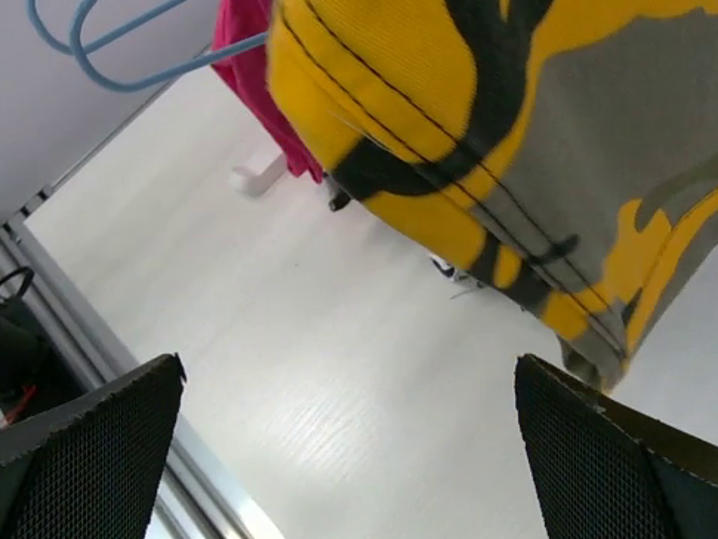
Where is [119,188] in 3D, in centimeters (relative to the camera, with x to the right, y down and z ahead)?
(-27.9, -9.3, 67.4)

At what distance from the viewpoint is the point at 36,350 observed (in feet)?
1.782

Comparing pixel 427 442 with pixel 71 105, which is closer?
pixel 427 442

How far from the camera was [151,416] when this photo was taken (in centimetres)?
12.6

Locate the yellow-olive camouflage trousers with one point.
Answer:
(551, 89)

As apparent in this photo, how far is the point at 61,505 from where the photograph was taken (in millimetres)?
87

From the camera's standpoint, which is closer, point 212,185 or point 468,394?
point 468,394

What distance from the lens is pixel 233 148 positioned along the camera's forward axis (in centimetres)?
63.9

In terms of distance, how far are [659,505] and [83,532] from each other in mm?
90

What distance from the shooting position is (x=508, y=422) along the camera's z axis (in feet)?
1.259

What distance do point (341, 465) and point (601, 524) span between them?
0.330 meters

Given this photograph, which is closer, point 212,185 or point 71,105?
point 212,185

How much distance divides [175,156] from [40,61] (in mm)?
232

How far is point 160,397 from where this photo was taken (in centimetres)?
13.2

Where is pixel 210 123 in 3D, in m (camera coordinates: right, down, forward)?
(-0.172, -0.169, 0.678)

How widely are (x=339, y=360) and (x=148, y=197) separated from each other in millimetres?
327

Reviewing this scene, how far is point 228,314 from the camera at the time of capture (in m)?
0.516

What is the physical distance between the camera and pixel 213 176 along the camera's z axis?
62.4 centimetres
